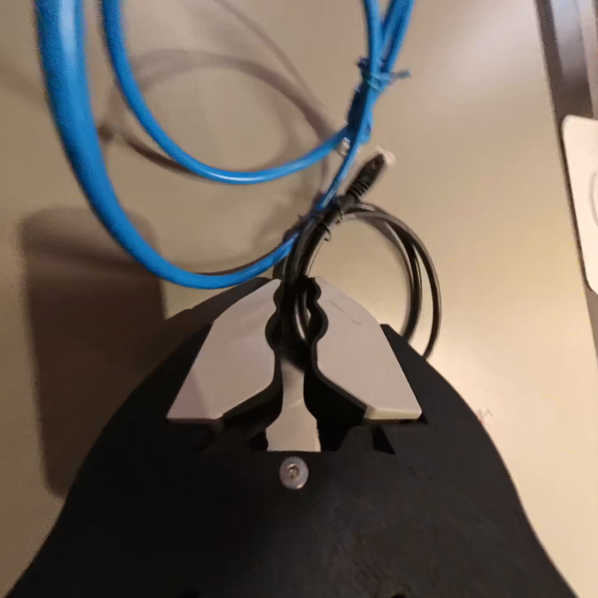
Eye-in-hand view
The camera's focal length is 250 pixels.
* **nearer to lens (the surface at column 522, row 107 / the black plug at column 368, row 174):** black plug at column 368, row 174
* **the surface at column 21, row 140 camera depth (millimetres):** 104
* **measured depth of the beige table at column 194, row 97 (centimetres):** 13.4
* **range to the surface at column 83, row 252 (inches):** 4.4
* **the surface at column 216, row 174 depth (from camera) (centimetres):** 12.7
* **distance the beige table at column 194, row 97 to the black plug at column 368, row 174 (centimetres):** 10.3
